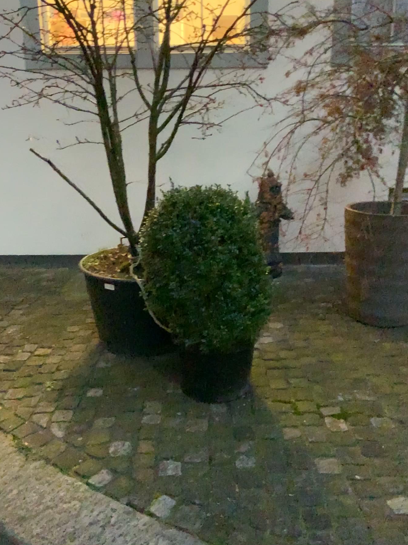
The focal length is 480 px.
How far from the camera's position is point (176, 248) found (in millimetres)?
2047

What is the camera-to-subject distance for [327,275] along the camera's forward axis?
383cm

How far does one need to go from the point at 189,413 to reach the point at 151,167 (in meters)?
1.22

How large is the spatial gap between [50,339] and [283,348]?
1439 mm

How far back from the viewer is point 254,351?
9.39 feet

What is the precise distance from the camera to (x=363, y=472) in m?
1.86

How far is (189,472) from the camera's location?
1859mm

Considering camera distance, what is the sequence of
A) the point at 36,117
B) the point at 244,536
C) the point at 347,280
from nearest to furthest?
the point at 244,536, the point at 347,280, the point at 36,117

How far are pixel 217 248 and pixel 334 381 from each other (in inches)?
40.6

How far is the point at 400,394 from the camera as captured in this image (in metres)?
2.40

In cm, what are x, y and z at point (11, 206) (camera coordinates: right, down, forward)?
(-177, -60, 446)

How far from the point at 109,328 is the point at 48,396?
0.53 m

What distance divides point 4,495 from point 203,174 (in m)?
3.13

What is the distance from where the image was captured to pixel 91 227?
178 inches

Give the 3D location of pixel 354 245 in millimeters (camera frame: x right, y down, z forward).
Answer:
(905, -160, 2913)

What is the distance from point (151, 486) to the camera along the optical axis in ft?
5.90

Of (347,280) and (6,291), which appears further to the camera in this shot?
(6,291)

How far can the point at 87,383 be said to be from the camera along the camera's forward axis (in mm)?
2507

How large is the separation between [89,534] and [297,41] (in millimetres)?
2441

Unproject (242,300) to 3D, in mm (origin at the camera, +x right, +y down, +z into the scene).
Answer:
(170, 125, 2139)

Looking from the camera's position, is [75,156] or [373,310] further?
[75,156]

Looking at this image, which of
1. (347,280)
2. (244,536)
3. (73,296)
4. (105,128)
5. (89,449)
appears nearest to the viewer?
(244,536)
